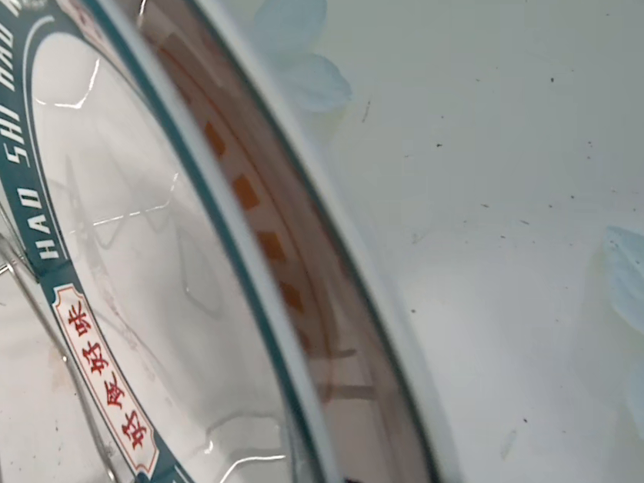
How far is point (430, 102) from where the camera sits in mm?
280

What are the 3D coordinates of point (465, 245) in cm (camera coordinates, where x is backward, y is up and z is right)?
(-26.4, -0.1, 5.9)

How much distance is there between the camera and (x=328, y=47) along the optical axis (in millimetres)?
278

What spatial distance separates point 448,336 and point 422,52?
5.21 inches

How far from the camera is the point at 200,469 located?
162 mm

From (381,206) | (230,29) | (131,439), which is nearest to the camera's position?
(230,29)

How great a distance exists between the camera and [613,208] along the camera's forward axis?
282mm

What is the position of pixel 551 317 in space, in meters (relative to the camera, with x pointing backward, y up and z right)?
(-0.263, -0.029, 0.091)

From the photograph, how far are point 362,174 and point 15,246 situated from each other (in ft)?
0.558

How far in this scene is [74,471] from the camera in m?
0.205

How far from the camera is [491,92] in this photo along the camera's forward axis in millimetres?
287

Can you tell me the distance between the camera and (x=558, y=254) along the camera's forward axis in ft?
0.891

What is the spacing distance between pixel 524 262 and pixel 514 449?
0.243 ft

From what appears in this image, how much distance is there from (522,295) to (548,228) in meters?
0.032

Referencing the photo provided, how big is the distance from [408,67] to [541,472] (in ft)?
0.581

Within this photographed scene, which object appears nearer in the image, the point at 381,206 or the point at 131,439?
the point at 131,439

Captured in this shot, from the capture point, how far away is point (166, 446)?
0.177 m

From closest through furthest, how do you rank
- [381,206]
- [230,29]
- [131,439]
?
[230,29]
[131,439]
[381,206]

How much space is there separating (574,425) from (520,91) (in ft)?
0.468

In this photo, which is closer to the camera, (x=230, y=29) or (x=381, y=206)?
(x=230, y=29)

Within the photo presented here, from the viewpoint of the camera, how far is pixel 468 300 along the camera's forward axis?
0.847 feet

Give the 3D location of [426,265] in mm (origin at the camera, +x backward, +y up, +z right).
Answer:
(-259, -10, 42)
